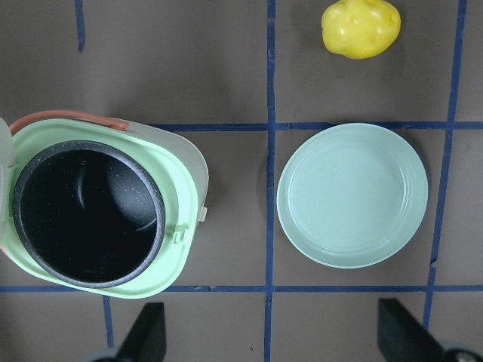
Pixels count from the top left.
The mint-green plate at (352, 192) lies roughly three hundred fifty-three millimetres from the fingertips.
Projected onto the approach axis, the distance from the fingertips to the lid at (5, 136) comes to one hundred fifty millimetres.
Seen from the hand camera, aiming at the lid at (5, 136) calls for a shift up.
